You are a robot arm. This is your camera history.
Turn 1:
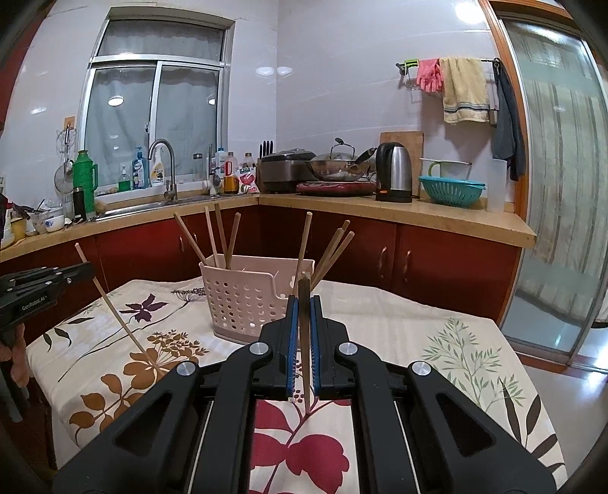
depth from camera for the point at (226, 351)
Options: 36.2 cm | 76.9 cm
36.2 cm
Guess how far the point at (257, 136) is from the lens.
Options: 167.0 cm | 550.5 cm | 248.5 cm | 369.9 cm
167.0 cm
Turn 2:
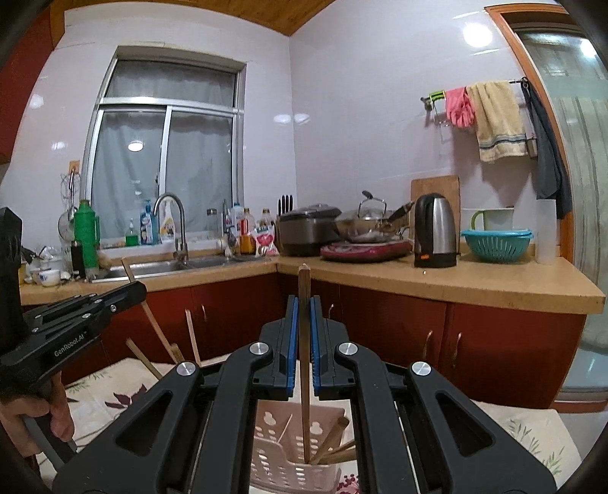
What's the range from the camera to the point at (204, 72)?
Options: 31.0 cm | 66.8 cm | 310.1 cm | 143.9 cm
143.9 cm
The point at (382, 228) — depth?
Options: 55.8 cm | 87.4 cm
87.4 cm
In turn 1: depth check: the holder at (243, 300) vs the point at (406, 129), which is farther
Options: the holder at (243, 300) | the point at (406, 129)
the point at (406, 129)
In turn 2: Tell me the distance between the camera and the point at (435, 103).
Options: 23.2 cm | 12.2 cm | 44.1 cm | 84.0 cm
84.0 cm
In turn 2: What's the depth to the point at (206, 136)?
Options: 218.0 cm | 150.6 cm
150.6 cm
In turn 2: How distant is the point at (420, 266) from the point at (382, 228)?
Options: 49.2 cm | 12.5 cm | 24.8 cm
24.8 cm
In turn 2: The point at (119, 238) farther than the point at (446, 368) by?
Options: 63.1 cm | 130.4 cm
63.1 cm
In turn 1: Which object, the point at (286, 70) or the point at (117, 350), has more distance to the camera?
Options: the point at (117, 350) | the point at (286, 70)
the point at (286, 70)
